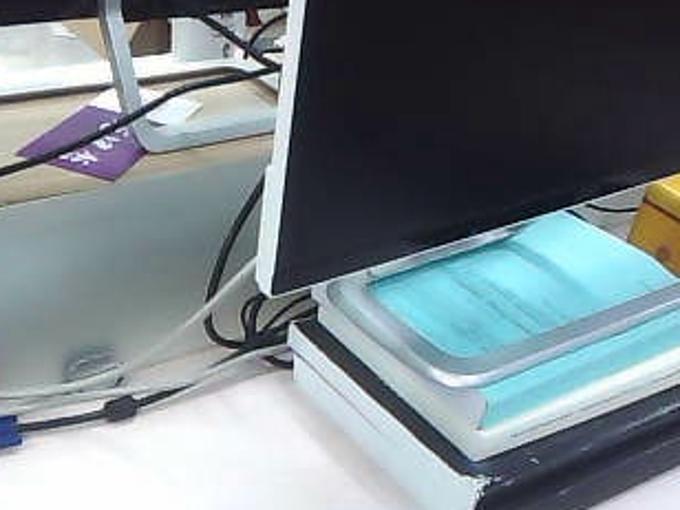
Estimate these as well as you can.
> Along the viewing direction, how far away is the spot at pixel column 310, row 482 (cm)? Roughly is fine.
69
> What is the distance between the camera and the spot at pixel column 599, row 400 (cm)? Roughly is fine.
71
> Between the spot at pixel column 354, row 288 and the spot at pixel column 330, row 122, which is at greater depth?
spot at pixel column 354, row 288
